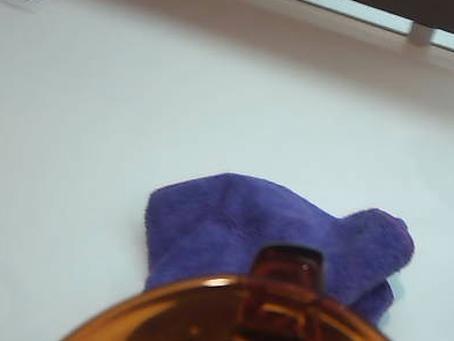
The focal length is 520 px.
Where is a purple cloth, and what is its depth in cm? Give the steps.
Pixel: (210, 223)
Edges: (146, 224), (404, 263)
Apparent size = √((404 - 146)² + (263 - 224)²) = 261 px
True size ≈ 14.7 cm
Depth = focal length · true size / apparent size = 520 · 14.7 / 261 = 29.3 cm
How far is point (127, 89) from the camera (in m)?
0.40
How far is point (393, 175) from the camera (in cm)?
38.2
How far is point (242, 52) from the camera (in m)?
0.45
